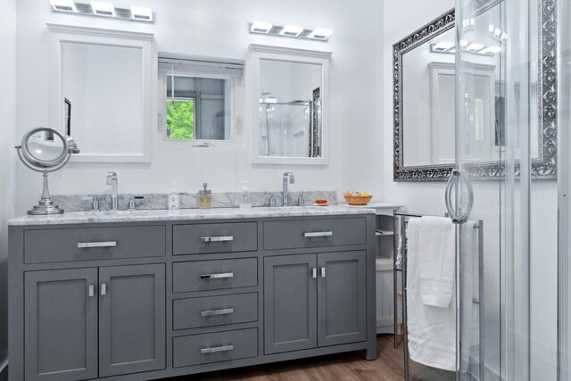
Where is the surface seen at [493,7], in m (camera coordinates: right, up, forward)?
(0.61, 0.53, 1.12)

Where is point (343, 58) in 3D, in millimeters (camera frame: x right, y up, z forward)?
(416, 954, 2766)

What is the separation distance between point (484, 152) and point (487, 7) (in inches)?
17.0

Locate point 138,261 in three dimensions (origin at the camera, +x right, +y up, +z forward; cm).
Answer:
(-70, -34, 183)

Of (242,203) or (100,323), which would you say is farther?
(242,203)

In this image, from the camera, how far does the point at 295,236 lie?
206 cm

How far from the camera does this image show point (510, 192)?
41.3 inches

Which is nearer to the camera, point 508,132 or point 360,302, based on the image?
point 508,132

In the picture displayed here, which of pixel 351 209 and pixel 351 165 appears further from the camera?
pixel 351 165

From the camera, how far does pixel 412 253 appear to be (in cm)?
187

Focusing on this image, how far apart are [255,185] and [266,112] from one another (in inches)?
19.4

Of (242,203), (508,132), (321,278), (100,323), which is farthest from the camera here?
(242,203)

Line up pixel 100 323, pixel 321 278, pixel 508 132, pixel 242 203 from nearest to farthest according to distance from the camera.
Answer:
pixel 508 132 → pixel 100 323 → pixel 321 278 → pixel 242 203

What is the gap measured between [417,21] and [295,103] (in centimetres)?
94

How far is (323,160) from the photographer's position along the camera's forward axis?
268cm

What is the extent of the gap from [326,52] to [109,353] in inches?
88.8

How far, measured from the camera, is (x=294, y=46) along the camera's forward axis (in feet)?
8.65

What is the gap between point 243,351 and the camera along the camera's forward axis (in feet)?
6.51

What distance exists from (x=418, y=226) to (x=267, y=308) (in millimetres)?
882

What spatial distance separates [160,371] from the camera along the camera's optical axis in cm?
187

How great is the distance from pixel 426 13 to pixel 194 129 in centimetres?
163

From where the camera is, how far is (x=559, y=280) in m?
0.87

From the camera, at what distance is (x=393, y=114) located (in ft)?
8.98
